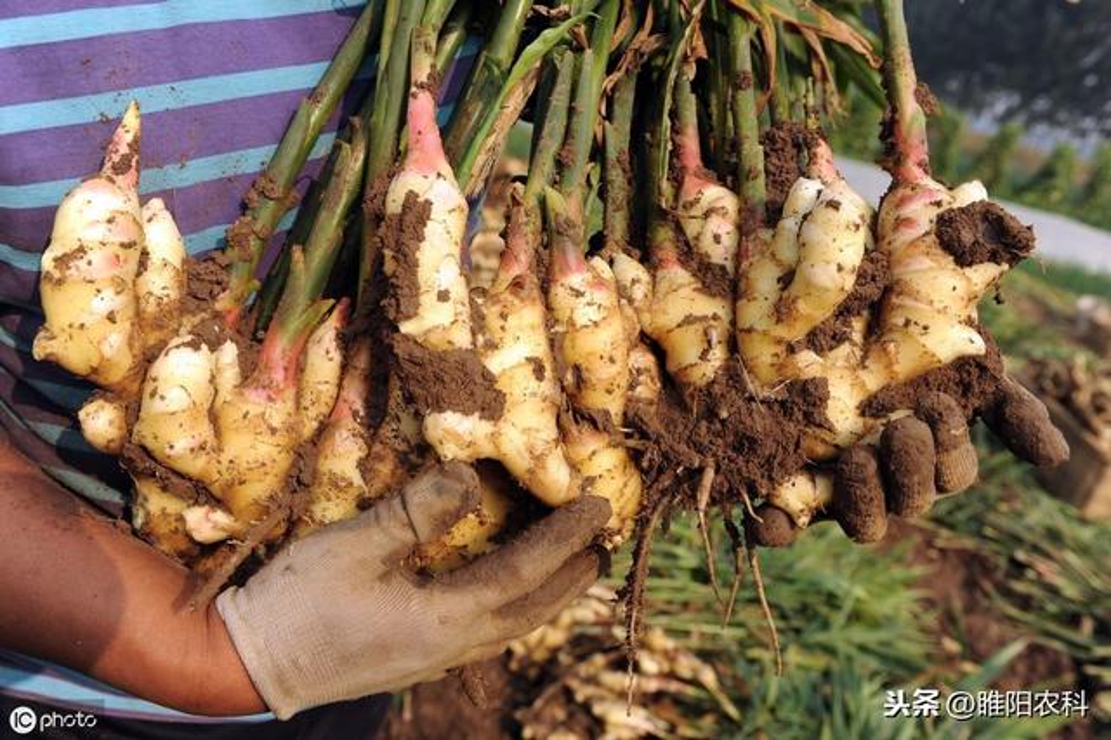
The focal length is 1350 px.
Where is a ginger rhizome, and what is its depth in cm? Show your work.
Position in the image: (110, 273)
Opposite edges: (99, 384), (134, 103)
Size in pixels = √((134 - 99)² + (384 - 103)²) = 283 px
Physical size ≈ 13.6 cm
Depth = focal length · physical size / size in pixels = 1350 · 13.6 / 283 = 64.9 cm
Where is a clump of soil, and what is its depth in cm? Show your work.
Position in the image: (728, 433)
Opposite edges: (641, 450), (825, 417)
Size in pixels = √((825 - 641)² + (450 - 417)²) = 187 px
Physical size ≈ 9.8 cm
Depth = focal length · physical size / size in pixels = 1350 · 9.8 / 187 = 70.7 cm
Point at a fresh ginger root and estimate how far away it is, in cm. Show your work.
Position in the image: (453, 325)
Opposite edges: (415, 33), (547, 502)
Size in pixels = √((547 - 415)² + (502 - 33)²) = 487 px
Physical size ≈ 24.4 cm
Depth = focal length · physical size / size in pixels = 1350 · 24.4 / 487 = 67.6 cm
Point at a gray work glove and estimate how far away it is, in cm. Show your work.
Position in the image: (394, 610)
Opposite edges: (235, 645), (606, 520)
Size in pixels = √((606 - 235)² + (645 - 520)²) = 391 px
Physical size ≈ 19.6 cm
Depth = focal length · physical size / size in pixels = 1350 · 19.6 / 391 = 67.7 cm
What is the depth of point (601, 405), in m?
0.71
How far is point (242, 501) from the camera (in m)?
0.70
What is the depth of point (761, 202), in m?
0.73
